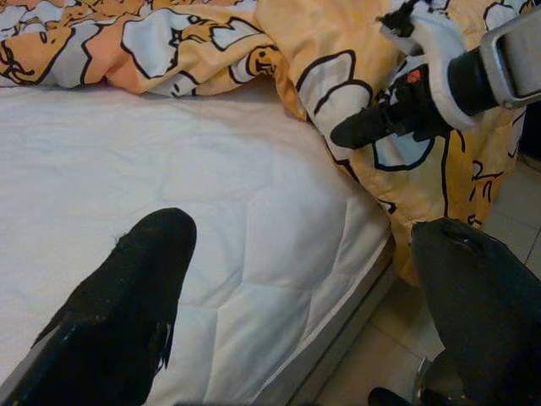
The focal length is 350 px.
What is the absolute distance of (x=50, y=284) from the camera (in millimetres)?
300

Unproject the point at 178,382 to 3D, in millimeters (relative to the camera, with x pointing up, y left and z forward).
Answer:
(-139, 75, 271)

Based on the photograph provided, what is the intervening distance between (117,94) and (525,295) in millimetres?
528

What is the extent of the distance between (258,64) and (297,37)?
55 mm

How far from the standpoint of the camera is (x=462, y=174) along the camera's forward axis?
41.2 cm

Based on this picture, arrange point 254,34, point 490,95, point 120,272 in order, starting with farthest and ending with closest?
point 254,34 → point 490,95 → point 120,272

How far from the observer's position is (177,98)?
0.467m

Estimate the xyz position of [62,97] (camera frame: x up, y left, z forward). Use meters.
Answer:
(0.155, 0.302, 0.489)

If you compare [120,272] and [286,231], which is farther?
[286,231]

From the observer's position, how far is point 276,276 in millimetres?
331

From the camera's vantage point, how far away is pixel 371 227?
1.377 ft

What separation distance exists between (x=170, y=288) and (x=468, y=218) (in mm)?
430

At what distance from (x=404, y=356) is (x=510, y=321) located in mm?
858

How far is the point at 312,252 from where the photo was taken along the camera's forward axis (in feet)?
1.185

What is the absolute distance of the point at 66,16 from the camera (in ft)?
2.163

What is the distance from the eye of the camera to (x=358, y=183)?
0.402 metres

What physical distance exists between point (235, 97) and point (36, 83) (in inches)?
11.68

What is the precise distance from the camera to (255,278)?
0.323 meters

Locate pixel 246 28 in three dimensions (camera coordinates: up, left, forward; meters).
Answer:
(0.238, 0.037, 0.458)

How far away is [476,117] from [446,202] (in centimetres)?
15.8

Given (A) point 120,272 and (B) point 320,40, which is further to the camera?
(B) point 320,40

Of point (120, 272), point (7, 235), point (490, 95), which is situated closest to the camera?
point (120, 272)
